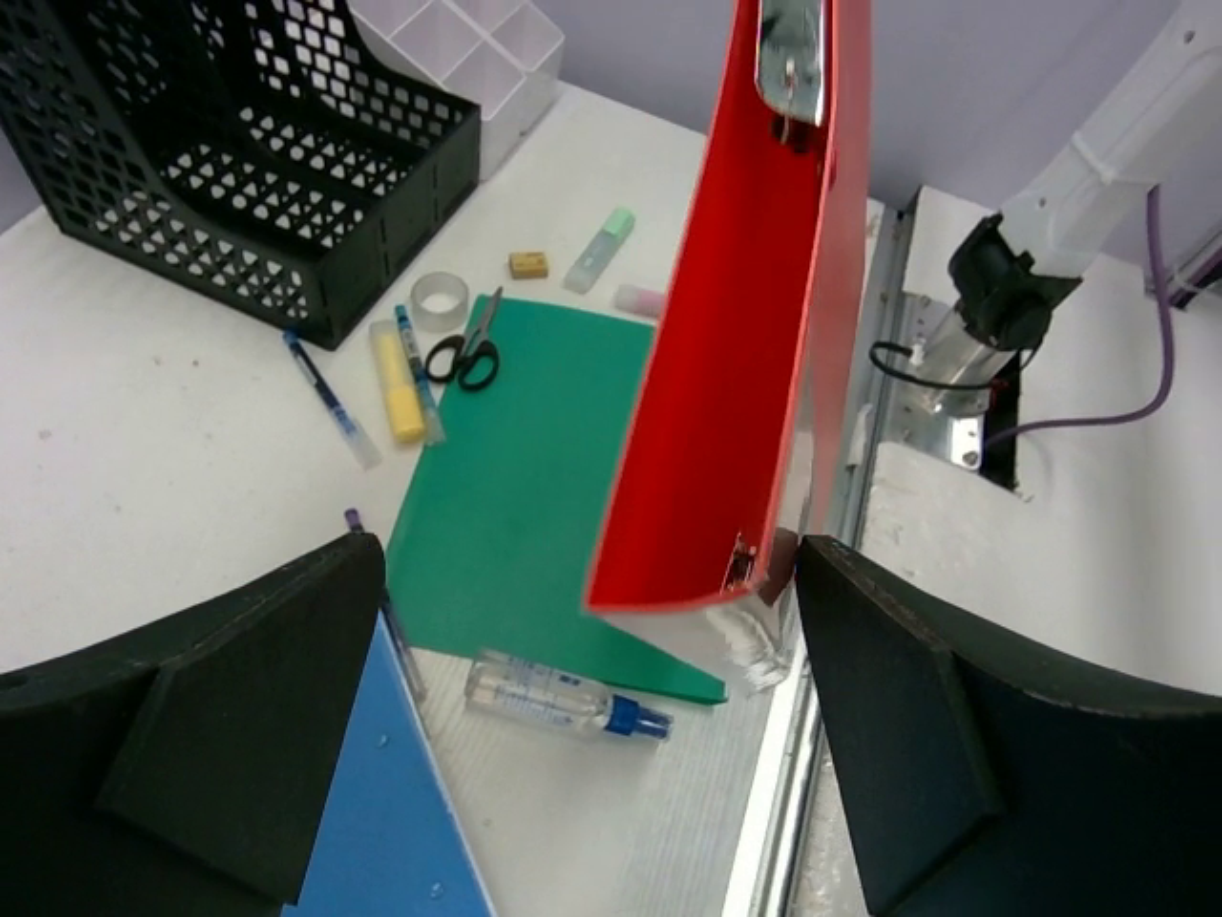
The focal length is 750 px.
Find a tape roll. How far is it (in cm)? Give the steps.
Pixel: (447, 306)
Edge pixels: (411, 302), (468, 302)
Span in pixels = 468 - 411 = 57 px
True span ≈ 4.9 cm
Distance = focal length · true span / span in pixels = 750 · 4.9 / 57 = 64.5 cm
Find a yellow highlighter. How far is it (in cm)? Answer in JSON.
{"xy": [401, 400], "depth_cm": 56.3}
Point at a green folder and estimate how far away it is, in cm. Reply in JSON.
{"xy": [493, 539], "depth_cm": 52.8}
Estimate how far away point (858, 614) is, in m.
0.113
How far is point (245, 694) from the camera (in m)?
0.096
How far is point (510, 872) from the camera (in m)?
0.423
